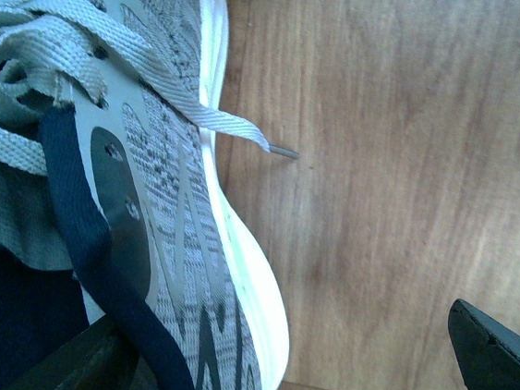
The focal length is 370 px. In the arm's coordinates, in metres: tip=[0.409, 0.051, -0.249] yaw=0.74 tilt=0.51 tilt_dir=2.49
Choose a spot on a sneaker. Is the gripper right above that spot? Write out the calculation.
Sneaker: at (112, 78)
Going straight down, the gripper lands at: (298, 270)
Error right in the image ≈ -0.044 m
Error up in the image ≈ 0.057 m
Image right, in the arm's axes = (cos(yaw), sin(yaw)) = (cos(0.74), sin(0.74)) = (0.738, 0.674)
Image up, in the arm's axes = (-sin(yaw), cos(yaw)) = (-0.674, 0.738)
Move = error right · image right + error up · image up = -0.044 · (0.738, 0.674) + 0.057 · (-0.674, 0.738) = (-0.071, 0.012) m
Goal = tip + move = (0.409, 0.051) + (-0.071, 0.012) = (0.338, 0.063) m
Length of the move = √((-0.071)² + 0.012²) = 0.072 m
Lined up (within 0.02 m)? 0.072 ≥ 0.02, so no
